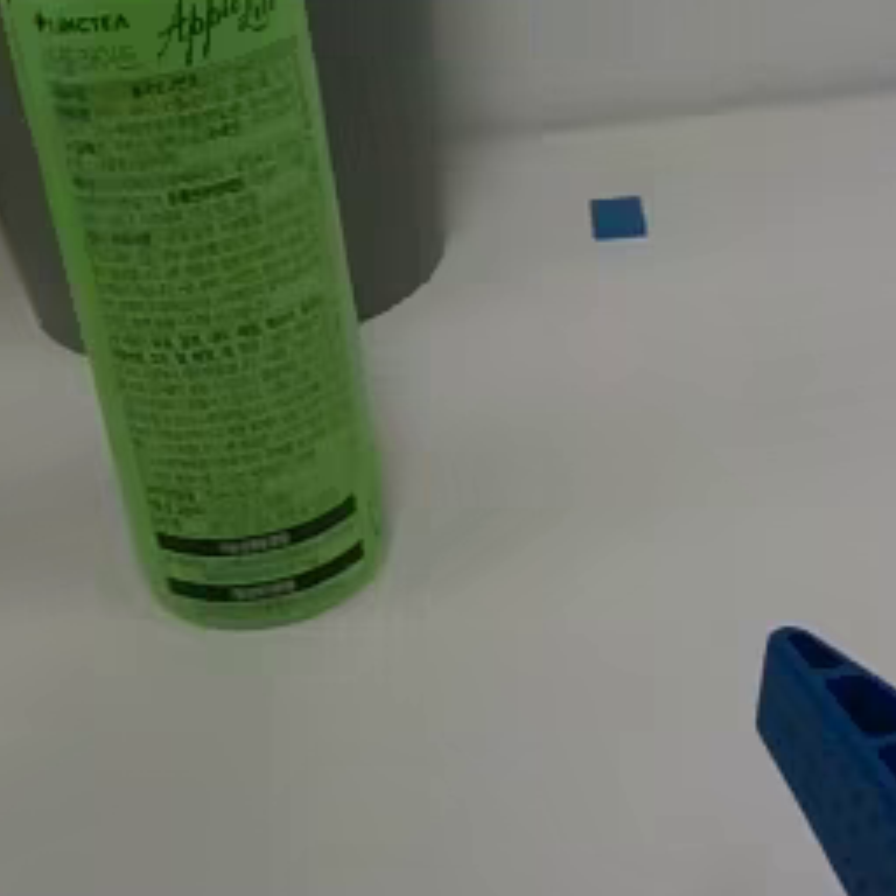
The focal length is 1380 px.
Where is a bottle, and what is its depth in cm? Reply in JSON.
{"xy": [159, 40], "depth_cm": 26.5}
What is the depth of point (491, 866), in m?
0.26
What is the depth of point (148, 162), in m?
0.28
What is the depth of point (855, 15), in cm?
56.5
